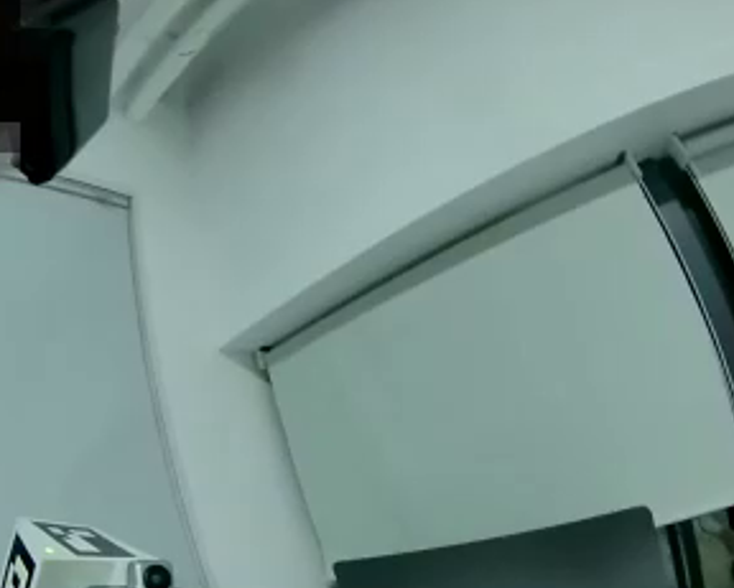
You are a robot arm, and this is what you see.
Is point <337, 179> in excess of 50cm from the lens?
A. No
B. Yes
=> B.
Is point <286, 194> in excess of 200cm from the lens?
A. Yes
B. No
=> B.
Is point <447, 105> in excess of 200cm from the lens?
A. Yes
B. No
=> B.
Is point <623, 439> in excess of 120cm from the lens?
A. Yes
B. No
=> B.
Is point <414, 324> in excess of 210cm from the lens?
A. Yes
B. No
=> B.
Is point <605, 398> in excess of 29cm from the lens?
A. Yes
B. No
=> A.
